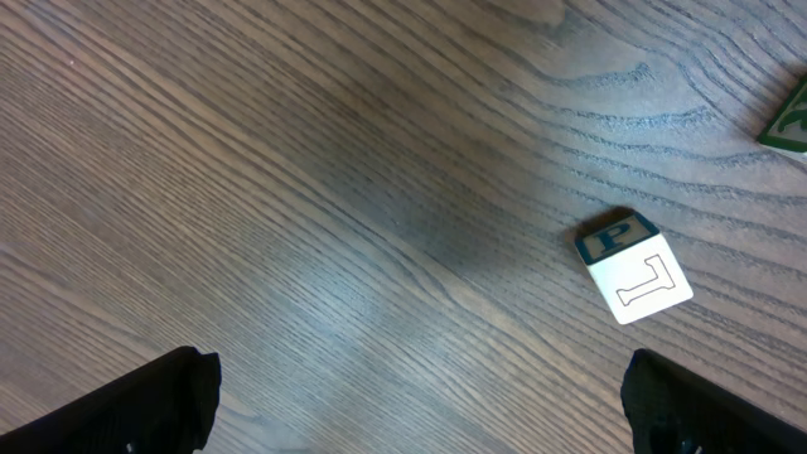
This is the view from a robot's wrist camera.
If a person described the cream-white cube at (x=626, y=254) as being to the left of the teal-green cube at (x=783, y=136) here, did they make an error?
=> no
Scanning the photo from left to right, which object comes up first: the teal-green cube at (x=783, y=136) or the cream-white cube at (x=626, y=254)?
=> the cream-white cube
